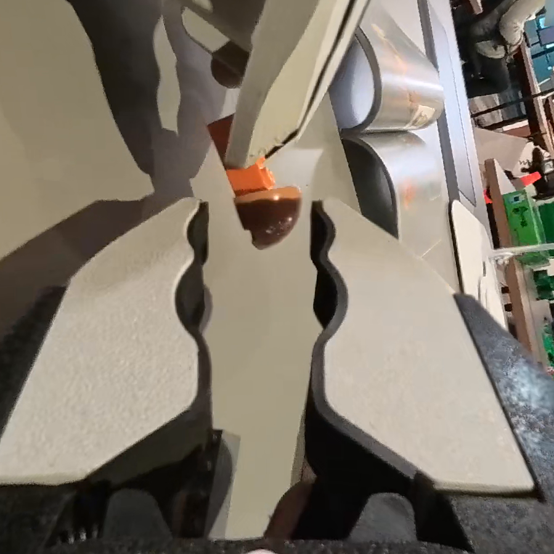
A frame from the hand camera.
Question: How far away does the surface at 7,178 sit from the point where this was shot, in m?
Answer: Looks like 0.116 m.

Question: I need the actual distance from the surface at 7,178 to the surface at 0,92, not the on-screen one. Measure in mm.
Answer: 22 mm

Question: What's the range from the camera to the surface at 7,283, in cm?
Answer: About 11.3 cm from the camera.

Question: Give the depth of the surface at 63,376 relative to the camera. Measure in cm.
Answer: That's 7.7 cm.

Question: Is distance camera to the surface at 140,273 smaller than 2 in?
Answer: no

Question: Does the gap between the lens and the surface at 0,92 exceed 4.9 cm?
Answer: yes

